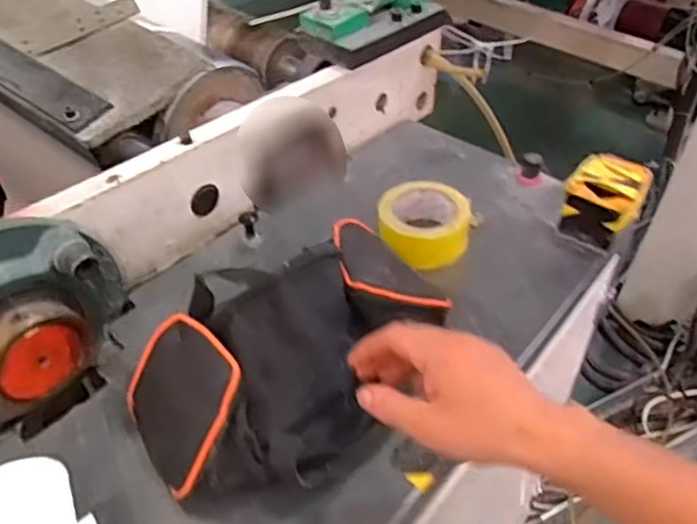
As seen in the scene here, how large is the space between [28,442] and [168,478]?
145mm

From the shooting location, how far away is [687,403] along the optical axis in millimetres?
1605

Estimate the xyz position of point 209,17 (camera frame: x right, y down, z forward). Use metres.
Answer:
(-0.217, -0.390, 0.983)

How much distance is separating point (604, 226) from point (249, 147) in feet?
1.447

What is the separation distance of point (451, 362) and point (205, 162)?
1.409 ft

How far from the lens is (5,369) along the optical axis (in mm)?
553

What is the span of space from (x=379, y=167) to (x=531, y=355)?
375 millimetres

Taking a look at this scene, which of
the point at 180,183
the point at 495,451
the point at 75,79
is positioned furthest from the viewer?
the point at 75,79

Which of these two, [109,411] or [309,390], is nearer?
[309,390]

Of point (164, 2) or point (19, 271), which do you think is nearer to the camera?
point (19, 271)

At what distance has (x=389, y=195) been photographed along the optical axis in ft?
2.432

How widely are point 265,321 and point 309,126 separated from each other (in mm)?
340

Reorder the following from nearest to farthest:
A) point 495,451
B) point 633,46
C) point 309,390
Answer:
point 495,451, point 309,390, point 633,46

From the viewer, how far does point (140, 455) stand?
56.3 centimetres

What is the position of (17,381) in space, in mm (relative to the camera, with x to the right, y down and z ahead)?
(-290, 106, 562)

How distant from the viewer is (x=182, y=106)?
841 mm

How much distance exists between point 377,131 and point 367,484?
22.59 inches

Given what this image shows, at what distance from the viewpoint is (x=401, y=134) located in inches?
36.90

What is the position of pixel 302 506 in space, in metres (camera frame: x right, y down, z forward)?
(-0.036, 0.206, 0.513)

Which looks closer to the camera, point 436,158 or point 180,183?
point 180,183

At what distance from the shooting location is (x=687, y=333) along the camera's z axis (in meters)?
1.691

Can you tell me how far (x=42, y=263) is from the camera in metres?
0.576

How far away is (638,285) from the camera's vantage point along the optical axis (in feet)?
5.770
